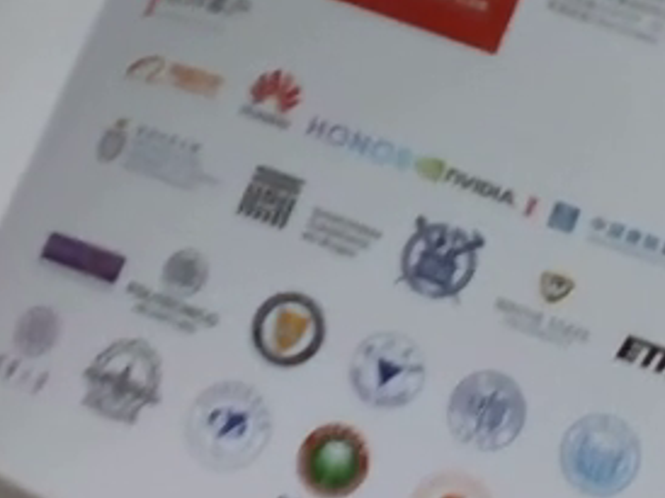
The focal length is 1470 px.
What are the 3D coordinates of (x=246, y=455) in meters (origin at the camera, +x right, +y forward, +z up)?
(-0.020, 0.342, -0.048)

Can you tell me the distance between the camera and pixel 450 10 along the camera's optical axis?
1.181 ft

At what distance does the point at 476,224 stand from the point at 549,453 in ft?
0.18

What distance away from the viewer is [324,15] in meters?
0.37

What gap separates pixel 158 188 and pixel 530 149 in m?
0.09

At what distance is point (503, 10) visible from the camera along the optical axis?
35.7 cm

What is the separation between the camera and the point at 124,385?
1.162ft

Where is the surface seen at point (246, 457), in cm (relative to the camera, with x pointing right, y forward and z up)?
(-2.0, 34.2, -4.8)

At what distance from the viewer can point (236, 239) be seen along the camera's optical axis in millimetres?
357

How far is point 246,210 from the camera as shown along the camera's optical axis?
35.8 cm

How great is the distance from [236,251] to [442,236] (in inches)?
1.98

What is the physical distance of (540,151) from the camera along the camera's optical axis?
34.5 centimetres

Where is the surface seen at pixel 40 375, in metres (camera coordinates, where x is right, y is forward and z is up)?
(-0.070, 0.362, -0.030)

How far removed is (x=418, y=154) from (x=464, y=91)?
0.02 m

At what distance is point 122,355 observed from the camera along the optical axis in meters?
0.36

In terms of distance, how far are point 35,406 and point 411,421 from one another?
92 millimetres

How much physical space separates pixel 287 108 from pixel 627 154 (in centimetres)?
8.4

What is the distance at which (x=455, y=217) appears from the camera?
1.134 feet
